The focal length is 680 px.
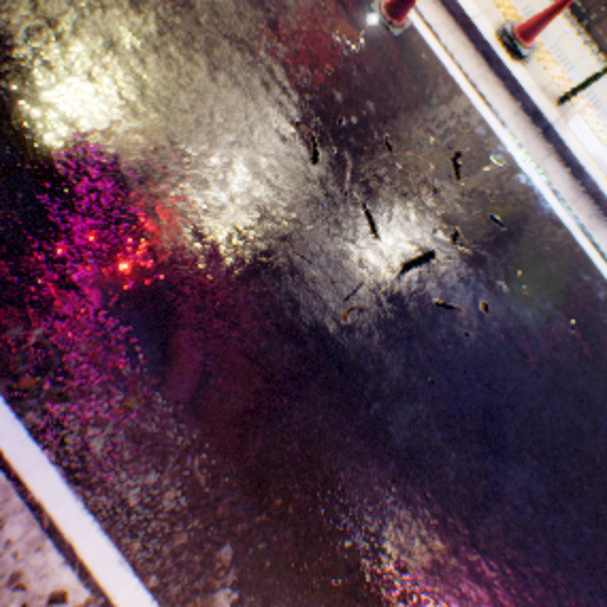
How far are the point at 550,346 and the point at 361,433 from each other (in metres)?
2.24

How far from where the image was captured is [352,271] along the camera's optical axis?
501 centimetres

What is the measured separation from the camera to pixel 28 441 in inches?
140

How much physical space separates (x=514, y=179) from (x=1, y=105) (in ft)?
15.0

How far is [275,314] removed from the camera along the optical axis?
4.54 meters

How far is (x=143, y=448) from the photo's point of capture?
151 inches

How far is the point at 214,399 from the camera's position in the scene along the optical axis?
4.14 m

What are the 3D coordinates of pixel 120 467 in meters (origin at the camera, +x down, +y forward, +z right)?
(0.82, 3.75, -0.94)

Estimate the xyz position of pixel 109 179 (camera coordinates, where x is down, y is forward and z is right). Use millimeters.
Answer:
(-790, 4213, -1196)

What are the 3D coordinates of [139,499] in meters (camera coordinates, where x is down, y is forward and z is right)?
(0.98, 3.75, -0.84)

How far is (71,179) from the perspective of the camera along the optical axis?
4.08m

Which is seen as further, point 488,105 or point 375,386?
point 488,105

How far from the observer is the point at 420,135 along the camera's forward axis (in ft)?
19.5

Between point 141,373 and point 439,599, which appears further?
point 439,599

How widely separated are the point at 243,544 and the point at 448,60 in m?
4.91

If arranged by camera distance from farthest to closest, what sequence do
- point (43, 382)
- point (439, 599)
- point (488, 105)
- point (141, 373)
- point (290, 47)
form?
point (488, 105), point (290, 47), point (439, 599), point (141, 373), point (43, 382)

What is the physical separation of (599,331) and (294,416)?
3.47 m

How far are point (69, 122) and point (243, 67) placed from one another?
1521mm

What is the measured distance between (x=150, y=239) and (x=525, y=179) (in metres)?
4.00

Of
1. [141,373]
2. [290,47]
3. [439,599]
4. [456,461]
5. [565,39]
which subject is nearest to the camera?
[141,373]

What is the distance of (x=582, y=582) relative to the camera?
17.1 ft

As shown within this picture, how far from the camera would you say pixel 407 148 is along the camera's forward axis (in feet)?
19.0

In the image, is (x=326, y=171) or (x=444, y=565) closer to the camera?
(x=444, y=565)
